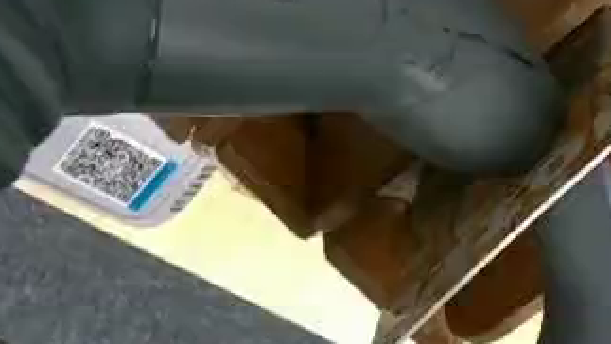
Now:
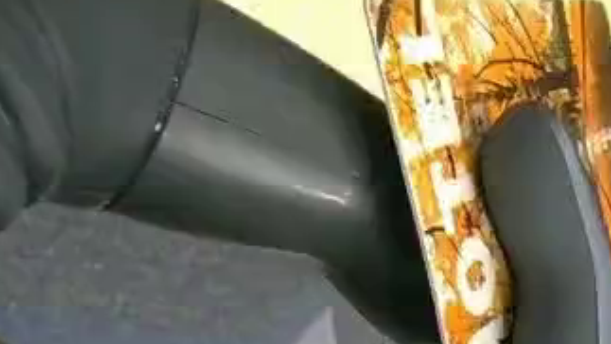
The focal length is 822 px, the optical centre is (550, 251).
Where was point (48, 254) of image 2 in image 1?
out of view
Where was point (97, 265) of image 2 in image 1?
out of view
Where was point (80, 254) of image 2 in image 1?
out of view
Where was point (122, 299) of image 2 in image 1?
out of view
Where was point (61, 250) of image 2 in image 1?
out of view
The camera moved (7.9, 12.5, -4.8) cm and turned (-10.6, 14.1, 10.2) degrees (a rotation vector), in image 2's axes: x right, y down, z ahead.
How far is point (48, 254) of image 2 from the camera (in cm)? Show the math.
In image 1: out of view, so can't triangulate
Depth ~ 149.2 cm
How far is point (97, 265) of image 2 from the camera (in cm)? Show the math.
In image 1: out of view, so can't triangulate
Depth ~ 157.3 cm
